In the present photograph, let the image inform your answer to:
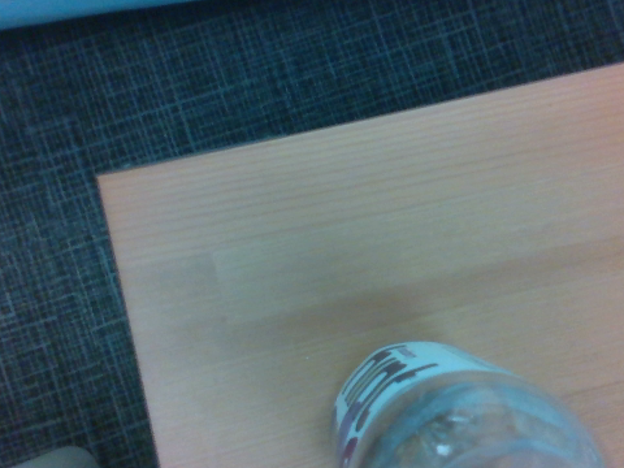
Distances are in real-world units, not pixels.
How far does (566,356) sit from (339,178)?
0.118 meters

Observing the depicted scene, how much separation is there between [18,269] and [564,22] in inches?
24.43

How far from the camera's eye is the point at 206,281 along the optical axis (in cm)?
31.9

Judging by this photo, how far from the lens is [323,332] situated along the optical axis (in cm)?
32.0

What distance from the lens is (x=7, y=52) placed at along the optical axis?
2.685 feet

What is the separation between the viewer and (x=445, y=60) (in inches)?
32.58

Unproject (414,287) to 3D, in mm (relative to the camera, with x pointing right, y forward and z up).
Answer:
(42, 322, -22)

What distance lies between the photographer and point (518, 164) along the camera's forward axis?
326mm

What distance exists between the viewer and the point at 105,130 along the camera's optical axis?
2.670 ft

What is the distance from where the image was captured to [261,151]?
0.322 metres

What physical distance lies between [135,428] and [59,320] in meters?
0.132

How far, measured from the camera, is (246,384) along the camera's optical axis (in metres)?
0.318

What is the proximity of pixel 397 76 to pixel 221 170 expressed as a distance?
1.763ft

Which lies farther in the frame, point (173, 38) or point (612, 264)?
point (173, 38)

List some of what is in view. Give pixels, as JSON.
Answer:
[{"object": "bottle", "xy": [472, 451]}]

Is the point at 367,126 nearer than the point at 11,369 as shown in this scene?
Yes

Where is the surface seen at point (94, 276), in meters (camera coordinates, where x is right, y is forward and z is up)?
(-0.219, 0.803, -0.043)
